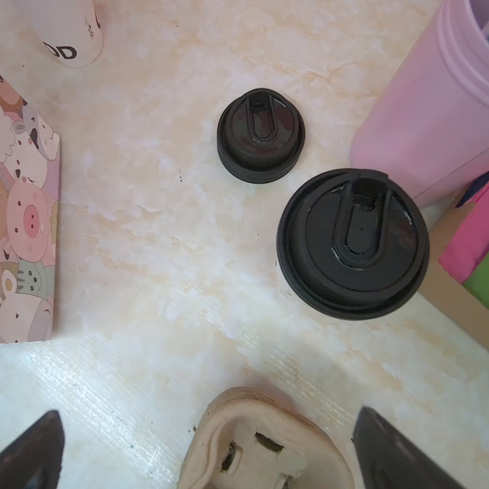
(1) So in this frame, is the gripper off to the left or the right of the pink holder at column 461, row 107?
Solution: left
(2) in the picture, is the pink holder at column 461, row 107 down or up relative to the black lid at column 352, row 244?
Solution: up
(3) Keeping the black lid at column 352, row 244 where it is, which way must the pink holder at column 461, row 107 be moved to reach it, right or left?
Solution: left
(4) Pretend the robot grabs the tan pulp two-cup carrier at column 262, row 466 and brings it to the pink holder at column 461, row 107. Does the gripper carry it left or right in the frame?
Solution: right
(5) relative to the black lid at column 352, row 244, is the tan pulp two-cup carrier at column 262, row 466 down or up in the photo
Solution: down
